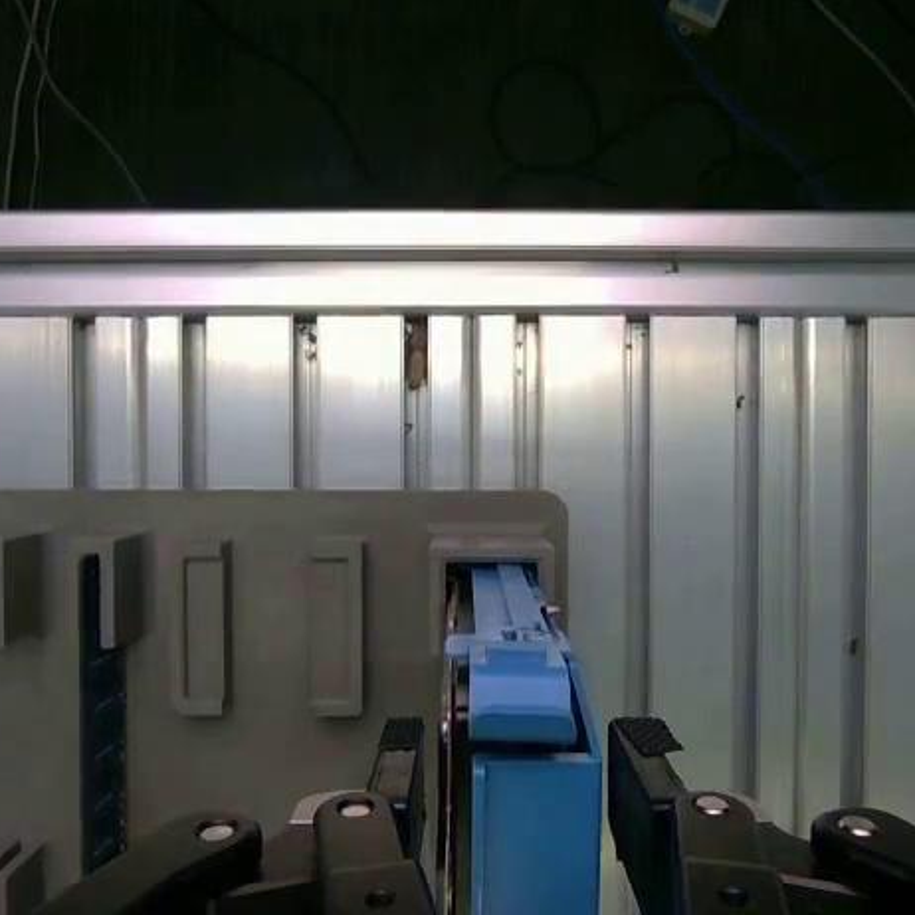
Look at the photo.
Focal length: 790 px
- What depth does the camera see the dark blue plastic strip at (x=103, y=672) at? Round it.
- 26 centimeters
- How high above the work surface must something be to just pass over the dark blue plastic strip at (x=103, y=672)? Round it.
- 3 centimeters
